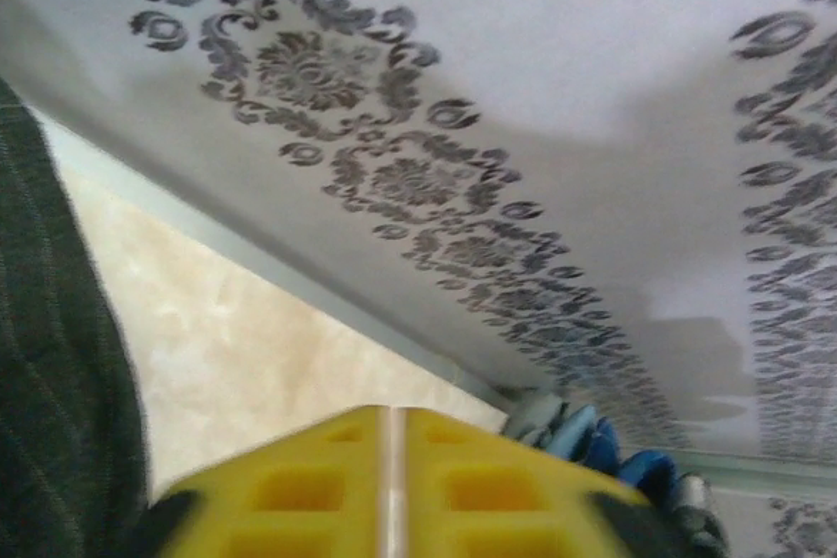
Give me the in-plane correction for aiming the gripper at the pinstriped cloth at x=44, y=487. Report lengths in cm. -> left 8.9, down 5.0
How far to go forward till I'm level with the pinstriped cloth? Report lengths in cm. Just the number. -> 2.9
